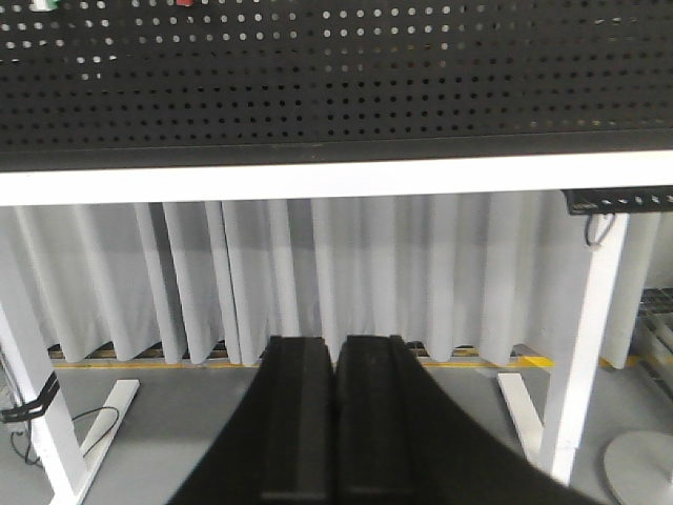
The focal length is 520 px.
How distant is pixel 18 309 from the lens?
0.980 metres

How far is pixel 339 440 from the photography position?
0.080 meters

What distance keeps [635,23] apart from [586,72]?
0.190 feet

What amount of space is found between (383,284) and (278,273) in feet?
0.951

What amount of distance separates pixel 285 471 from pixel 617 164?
0.572 m

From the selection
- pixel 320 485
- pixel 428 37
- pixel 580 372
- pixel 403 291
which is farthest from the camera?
pixel 403 291

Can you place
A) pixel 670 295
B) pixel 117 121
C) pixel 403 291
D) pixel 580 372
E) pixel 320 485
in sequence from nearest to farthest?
pixel 320 485 < pixel 117 121 < pixel 580 372 < pixel 403 291 < pixel 670 295

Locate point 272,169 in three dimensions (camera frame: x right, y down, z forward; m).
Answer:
(-0.066, -0.072, 0.558)

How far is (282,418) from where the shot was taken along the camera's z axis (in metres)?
0.084

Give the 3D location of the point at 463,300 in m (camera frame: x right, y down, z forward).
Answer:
(0.366, 0.181, 1.485)

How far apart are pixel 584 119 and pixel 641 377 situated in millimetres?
1230

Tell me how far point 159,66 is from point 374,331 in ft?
3.541

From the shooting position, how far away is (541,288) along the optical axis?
1471mm

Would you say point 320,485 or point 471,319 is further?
point 471,319

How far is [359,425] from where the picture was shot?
0.271 feet

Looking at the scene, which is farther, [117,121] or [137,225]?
[137,225]

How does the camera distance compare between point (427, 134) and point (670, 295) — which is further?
point (670, 295)

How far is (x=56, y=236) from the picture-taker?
4.692 feet

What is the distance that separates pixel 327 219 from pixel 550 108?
83.3 cm

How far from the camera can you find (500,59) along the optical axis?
0.506 metres

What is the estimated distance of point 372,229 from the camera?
1363 mm

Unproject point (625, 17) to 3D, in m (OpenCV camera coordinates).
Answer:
(0.272, -0.206, 0.490)

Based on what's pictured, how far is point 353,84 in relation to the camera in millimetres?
520
